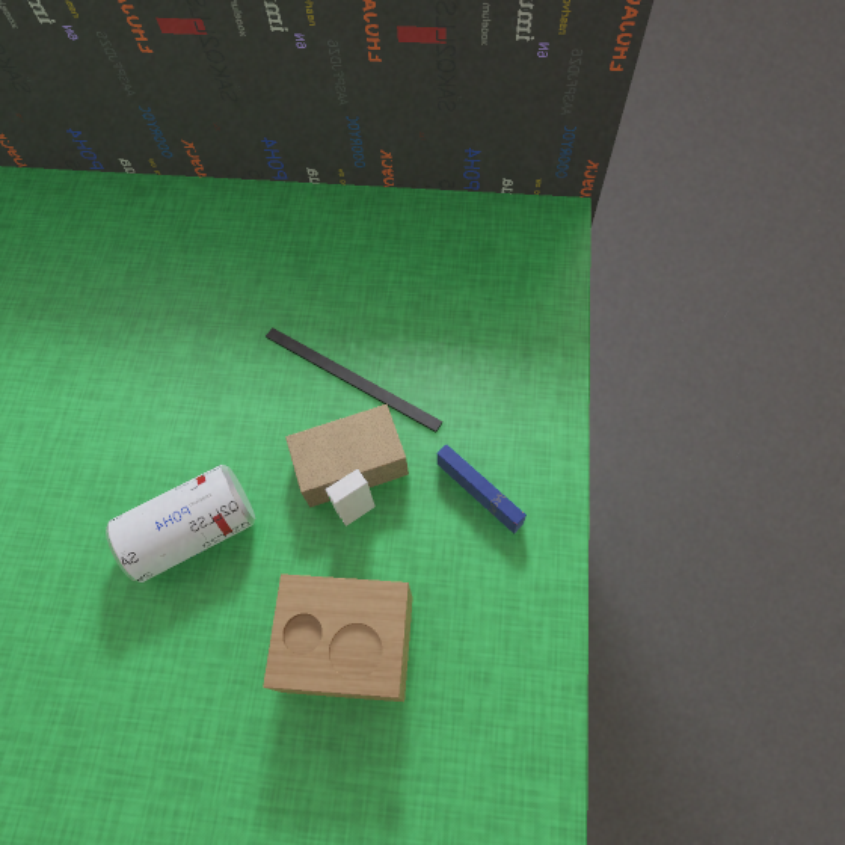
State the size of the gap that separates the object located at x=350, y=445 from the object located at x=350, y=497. 0.5 cm.
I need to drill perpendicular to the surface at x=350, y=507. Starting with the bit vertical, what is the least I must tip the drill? 90°.
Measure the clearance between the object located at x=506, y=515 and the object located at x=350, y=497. 7.7 cm.
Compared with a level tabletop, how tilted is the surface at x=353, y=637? 0°.
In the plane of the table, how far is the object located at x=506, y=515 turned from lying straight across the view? 45°.
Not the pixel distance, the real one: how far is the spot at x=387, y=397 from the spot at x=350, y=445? 9.0 cm.
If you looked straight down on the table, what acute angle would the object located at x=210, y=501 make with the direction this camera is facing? 66°.
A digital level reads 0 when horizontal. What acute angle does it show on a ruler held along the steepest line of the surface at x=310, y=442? 0°.
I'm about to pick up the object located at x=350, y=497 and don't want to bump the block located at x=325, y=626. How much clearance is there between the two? 6.5 cm.
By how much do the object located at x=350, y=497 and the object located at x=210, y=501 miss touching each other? 7.6 cm.
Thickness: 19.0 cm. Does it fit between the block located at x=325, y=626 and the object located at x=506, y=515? Nope.
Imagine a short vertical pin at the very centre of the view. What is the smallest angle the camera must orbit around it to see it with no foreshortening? 65°.
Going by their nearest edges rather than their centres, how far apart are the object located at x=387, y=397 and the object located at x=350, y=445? 1.5 cm.
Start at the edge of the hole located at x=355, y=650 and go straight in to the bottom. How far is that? 0.4 cm.
